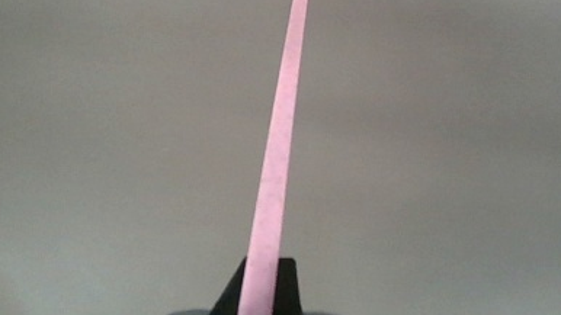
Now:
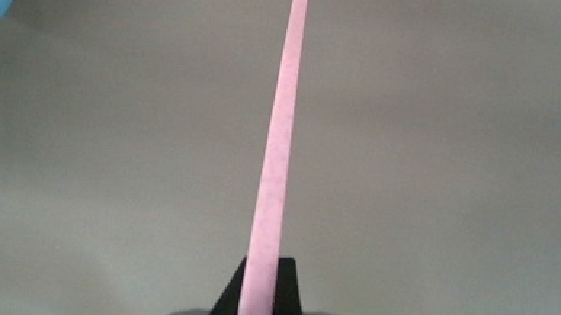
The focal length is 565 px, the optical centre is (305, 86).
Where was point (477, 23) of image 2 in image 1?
[384, 40]
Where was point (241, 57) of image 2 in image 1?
[150, 69]
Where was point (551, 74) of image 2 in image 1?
[457, 91]
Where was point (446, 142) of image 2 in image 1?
[357, 157]
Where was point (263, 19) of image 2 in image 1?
[171, 32]
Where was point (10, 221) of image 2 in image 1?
out of view
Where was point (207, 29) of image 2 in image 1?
[114, 41]
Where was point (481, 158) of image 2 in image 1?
[392, 172]
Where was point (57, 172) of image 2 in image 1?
out of view
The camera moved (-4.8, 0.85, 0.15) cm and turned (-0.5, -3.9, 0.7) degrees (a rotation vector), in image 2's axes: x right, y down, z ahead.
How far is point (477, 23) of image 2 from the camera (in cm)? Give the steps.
In image 1: (384, 40)
Lens distortion: small
Corrected for the turn = (384, 40) rotated by (0.5, 3.9, -0.7) degrees = (423, 33)
Parallax in x = 423 - 477 = -54 px
Pixels from centre = 423 - 305 = 118 px
Depth = (focal length * move right - pixels from centre * move ahead) / parallax = (565 * (-4.8) - 118 * 0.15) / (-54) = (-2712 - 17.7) / (-54) = -2729.7 / (-54) = 50.5 cm
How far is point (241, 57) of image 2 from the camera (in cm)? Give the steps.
In image 1: (150, 69)
Lens distortion: small
Corrected for the turn = (150, 69) rotated by (0.5, 3.9, -0.7) degrees = (190, 66)
Parallax in x = 190 - 241 = -51 px
Pixels from centre = 190 - 305 = -115 px
Depth = (focal length * move right - pixels from centre * move ahead) / parallax = (565 * (-4.8) - (-115) * 0.15) / (-51) = (-2712 - (-17.25)) / (-51) = -2694.75 / (-51) = 52.8 cm
